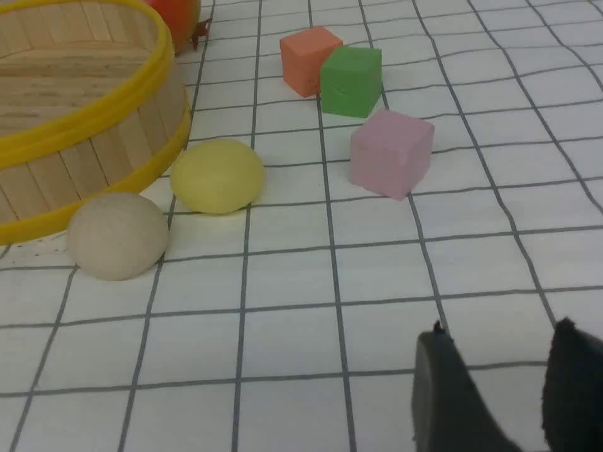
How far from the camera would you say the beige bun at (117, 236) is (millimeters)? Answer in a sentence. From where the picture was taken, the beige bun at (117, 236) is about 287 mm away.
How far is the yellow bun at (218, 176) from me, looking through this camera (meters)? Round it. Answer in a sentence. Looking through the camera, the yellow bun at (218, 176) is about 0.32 m away.
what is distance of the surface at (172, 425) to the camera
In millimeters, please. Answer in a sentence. In camera coordinates, the surface at (172, 425) has a depth of 238 mm.
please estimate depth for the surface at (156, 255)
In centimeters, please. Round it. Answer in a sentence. The range from the camera to the surface at (156, 255) is 30 cm.
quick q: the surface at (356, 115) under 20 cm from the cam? no
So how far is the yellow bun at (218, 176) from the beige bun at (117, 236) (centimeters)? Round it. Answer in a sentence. A string stretched from the yellow bun at (218, 176) to the beige bun at (117, 236) would measure 6 cm.
